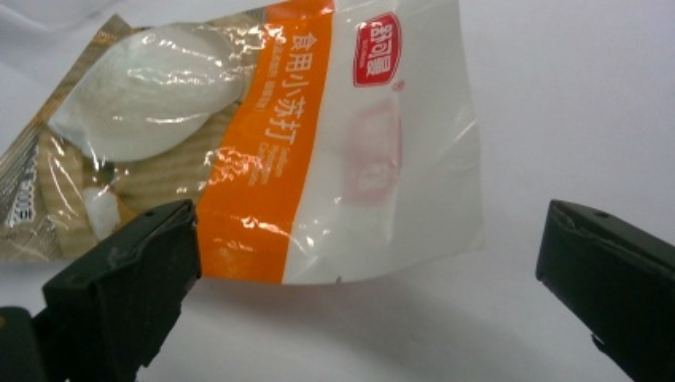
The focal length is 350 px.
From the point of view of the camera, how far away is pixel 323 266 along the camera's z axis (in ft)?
0.340

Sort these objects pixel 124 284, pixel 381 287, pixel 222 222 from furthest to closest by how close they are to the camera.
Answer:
pixel 381 287 → pixel 222 222 → pixel 124 284

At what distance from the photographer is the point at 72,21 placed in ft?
0.751

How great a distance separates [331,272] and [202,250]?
0.155 feet

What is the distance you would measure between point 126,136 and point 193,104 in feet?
0.099

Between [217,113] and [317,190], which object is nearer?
[317,190]

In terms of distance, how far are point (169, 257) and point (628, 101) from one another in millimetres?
246

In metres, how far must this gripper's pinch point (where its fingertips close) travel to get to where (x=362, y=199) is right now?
0.004

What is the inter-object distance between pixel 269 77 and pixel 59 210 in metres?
0.106

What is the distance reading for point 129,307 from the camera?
0.203ft

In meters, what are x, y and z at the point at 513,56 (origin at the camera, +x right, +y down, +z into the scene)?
(0.110, -0.083, 0.214)

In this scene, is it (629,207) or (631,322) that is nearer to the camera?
(631,322)

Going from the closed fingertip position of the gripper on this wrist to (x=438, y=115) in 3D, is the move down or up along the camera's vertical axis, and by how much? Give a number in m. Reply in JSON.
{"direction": "up", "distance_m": 0.032}

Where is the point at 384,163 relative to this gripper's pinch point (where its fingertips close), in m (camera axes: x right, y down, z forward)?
(0.007, -0.016, 0.006)

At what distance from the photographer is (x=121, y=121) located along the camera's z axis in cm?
14.7

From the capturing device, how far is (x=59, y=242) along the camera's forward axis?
0.142 meters

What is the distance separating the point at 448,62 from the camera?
0.415 ft

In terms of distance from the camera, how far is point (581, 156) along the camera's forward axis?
17.9 cm

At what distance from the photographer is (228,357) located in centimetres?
13.3

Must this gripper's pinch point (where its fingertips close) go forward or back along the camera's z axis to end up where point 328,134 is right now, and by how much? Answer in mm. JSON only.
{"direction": "forward", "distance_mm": 25}

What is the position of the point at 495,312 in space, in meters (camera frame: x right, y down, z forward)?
(0.066, 0.051, 0.142)

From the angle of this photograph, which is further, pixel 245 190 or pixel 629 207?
pixel 629 207

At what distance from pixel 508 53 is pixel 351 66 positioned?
0.404 feet

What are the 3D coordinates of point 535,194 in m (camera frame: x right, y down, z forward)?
(0.097, 0.002, 0.168)

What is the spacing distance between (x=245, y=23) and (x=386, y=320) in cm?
16.3

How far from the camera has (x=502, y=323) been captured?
0.140m

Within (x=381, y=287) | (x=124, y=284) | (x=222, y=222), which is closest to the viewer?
(x=124, y=284)
